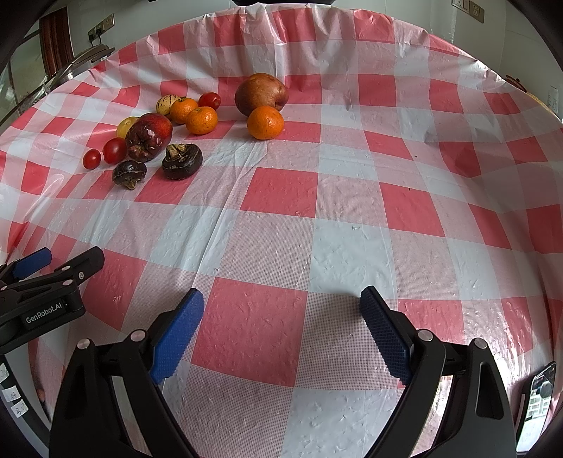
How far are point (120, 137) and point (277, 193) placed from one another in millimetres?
240

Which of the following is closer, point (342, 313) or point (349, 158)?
point (342, 313)

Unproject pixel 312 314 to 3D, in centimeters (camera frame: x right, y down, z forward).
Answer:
(1.6, 4.4, 11.3)

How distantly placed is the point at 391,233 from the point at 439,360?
10.8 centimetres

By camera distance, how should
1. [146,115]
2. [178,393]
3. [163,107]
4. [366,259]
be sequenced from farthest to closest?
[163,107]
[146,115]
[366,259]
[178,393]

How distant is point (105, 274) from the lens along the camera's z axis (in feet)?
0.409

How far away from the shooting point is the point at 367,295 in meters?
0.103

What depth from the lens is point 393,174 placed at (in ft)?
0.624

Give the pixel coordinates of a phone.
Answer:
(538,398)

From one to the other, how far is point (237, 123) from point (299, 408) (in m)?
0.299

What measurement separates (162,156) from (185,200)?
0.099 m

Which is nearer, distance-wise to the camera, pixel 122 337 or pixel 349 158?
pixel 122 337

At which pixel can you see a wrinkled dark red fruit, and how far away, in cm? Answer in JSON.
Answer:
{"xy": [149, 136], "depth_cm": 18.7}

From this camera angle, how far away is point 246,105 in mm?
230

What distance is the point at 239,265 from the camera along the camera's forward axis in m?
0.132

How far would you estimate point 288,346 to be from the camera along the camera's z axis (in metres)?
0.103

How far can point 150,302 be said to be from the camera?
0.115m

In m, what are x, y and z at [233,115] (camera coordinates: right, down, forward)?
(-0.072, -0.172, 0.277)

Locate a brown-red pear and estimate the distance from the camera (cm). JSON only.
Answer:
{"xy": [261, 93], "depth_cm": 21.9}

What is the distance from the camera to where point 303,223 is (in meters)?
0.152
